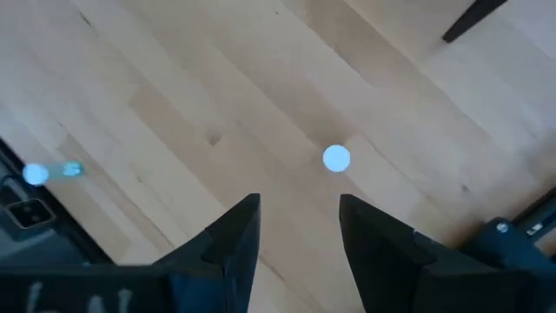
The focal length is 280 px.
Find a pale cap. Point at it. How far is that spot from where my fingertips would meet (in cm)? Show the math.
Where the fingertips would meet: pixel (302, 203), depth ≈ 10.9 cm
Pale cap: pixel (336, 158), depth ≈ 27.6 cm
Forward = object depth − fingertip depth = 27.6 − 10.9 = 16.7 cm
Right of the fingertips ≈ 4.9 cm
Down from the fingertips ≈ -1.5 cm
Distance = √(forward² + right² + down²) = √(16.7² + 4.9² + (-1.5)²) = 17.5 cm
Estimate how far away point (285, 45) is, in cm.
33.6
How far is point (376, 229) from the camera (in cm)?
8.1
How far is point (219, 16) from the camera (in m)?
0.348
